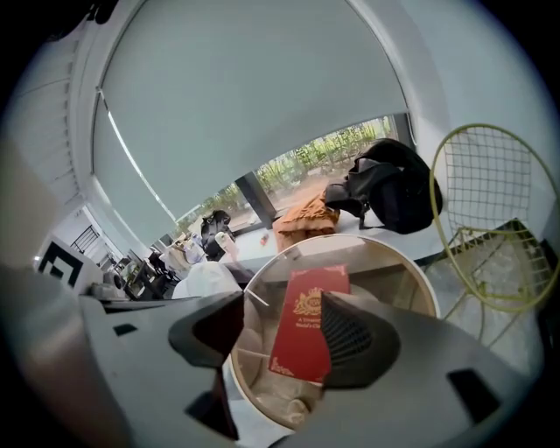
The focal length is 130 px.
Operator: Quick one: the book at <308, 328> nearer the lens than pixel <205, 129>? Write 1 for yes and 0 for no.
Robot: 1
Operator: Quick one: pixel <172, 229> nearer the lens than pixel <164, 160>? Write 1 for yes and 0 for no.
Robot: 0
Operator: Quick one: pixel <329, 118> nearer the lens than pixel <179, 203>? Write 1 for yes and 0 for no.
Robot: 1
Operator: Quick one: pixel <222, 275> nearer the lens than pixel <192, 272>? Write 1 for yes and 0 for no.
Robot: 1
